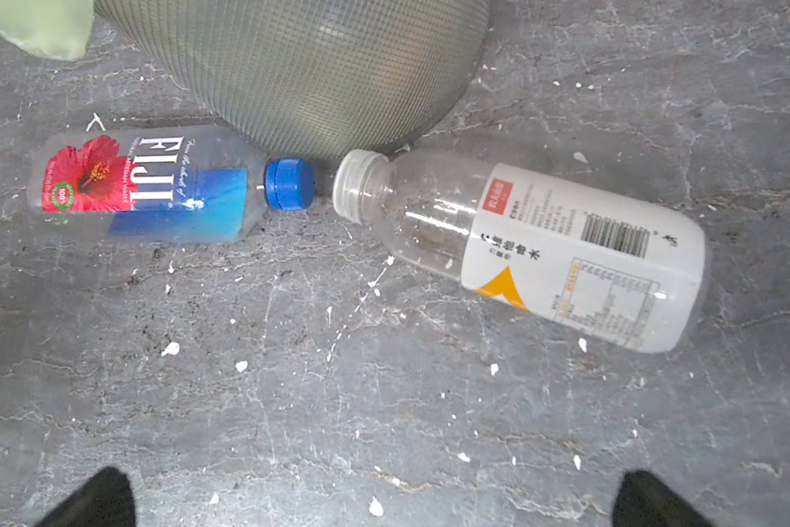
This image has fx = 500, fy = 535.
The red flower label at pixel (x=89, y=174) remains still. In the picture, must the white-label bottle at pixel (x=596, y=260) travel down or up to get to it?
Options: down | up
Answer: up
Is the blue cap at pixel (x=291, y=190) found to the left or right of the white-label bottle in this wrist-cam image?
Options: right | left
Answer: left
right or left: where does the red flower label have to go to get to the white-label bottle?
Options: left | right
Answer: right
